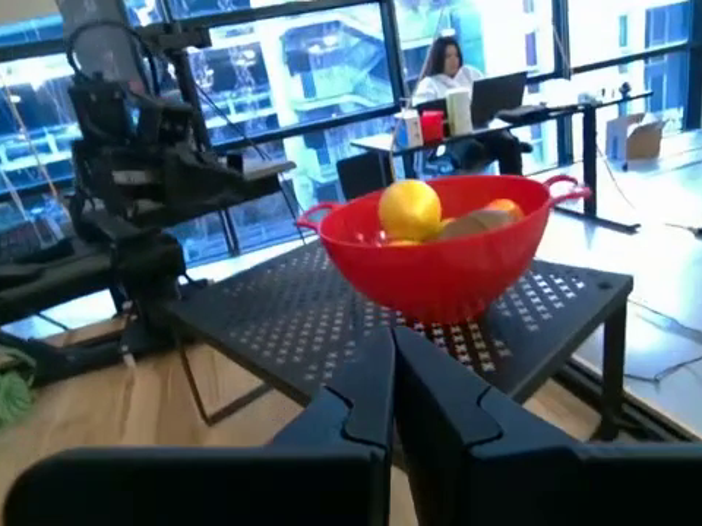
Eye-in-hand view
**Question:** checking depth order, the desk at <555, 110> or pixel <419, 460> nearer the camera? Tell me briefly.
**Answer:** Pixel <419, 460>, I think.

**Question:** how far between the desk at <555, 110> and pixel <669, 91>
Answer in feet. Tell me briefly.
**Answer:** ~9.2 ft

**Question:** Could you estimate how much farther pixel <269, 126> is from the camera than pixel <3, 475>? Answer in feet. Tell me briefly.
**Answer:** Just about 10.2 ft.

